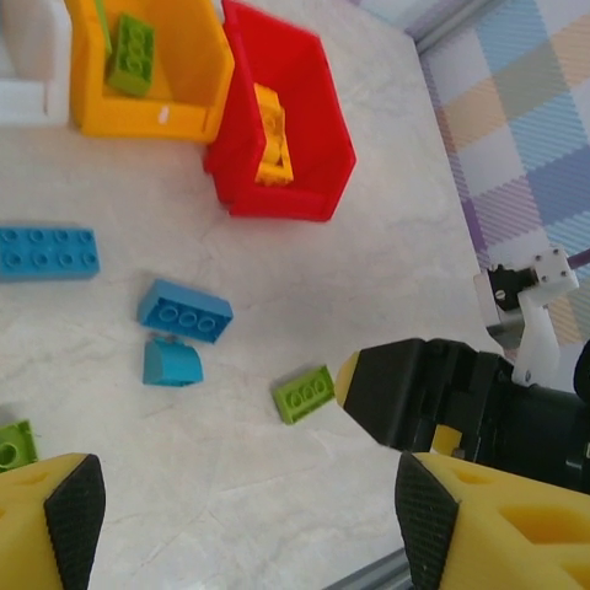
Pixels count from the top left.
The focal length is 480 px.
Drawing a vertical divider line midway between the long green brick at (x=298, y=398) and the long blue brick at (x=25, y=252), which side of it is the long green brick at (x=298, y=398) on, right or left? Right.
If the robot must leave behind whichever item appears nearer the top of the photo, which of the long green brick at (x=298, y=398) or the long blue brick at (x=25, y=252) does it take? The long green brick.
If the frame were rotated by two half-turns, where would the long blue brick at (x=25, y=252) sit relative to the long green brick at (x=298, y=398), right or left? Left.
